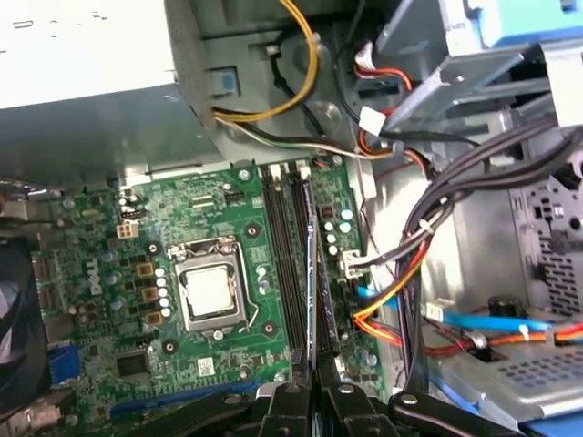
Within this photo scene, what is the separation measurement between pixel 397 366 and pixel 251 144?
207 millimetres

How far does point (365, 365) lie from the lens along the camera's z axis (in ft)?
0.908

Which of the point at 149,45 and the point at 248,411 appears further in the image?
the point at 149,45

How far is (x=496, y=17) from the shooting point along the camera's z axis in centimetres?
13.2

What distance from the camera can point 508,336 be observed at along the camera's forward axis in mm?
227

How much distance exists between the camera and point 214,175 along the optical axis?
27.5cm

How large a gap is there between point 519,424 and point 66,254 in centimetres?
29.5

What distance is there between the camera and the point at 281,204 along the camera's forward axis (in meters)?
0.272

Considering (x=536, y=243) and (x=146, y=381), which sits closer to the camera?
(x=146, y=381)

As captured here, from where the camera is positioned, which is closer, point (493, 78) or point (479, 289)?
point (493, 78)

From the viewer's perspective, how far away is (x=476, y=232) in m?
0.307

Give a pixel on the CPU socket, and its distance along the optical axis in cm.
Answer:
(211, 291), 26.6 cm

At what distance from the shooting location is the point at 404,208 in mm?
300

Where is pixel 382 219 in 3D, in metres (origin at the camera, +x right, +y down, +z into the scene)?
(0.076, -0.003, 0.297)

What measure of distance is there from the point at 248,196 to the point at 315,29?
147mm

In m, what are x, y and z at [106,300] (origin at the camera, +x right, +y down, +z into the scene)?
(-0.137, 0.058, 0.267)

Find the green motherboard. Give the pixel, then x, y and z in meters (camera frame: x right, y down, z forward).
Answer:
(137, 274), at (-0.115, 0.038, 0.269)

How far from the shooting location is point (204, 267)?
26.7cm

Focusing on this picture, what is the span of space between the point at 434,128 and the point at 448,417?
0.646 ft
